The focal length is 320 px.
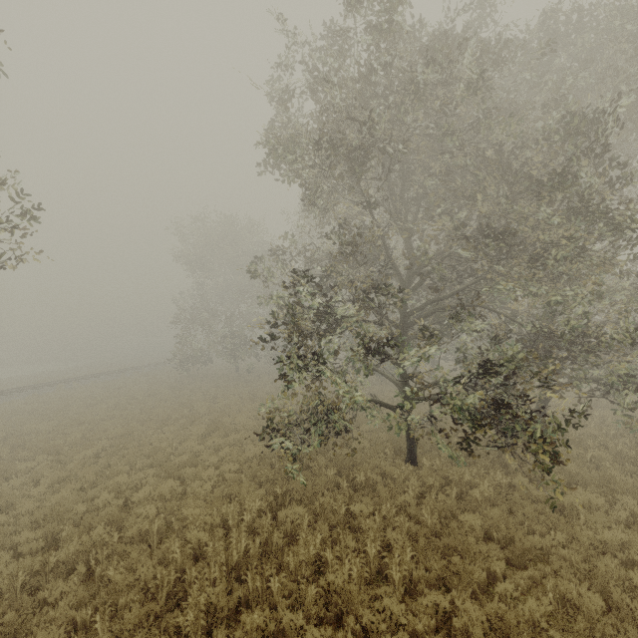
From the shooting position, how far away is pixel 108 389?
27.7m

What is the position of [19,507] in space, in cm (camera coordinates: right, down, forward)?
(-847, 534, 902)

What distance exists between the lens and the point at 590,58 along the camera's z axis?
388 inches

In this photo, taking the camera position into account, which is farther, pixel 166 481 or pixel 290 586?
pixel 166 481

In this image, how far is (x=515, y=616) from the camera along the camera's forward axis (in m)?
5.40

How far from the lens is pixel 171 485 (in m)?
10.9

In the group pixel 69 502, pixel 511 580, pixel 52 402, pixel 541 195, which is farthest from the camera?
pixel 52 402

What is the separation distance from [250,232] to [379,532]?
28687mm

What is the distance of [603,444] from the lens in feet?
40.0

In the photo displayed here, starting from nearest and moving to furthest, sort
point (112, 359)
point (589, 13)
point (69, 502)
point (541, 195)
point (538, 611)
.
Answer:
point (538, 611)
point (541, 195)
point (69, 502)
point (589, 13)
point (112, 359)

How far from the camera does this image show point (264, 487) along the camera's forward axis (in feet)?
33.4

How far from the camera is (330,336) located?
381 inches

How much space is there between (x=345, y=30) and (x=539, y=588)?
13.2m

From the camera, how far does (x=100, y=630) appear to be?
5.31 metres

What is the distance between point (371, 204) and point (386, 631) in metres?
9.45

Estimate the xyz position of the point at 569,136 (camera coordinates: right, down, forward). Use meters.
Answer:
(6.23, -4.54, 7.92)

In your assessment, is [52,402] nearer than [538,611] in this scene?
No

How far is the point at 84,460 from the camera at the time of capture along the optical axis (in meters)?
12.5

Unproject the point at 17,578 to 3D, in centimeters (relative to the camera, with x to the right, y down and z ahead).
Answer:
(-597, 514, 631)

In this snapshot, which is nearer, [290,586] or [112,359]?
[290,586]

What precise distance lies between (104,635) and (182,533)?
2762mm

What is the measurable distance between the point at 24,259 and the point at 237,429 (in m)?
11.3

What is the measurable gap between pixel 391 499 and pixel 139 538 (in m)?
6.49
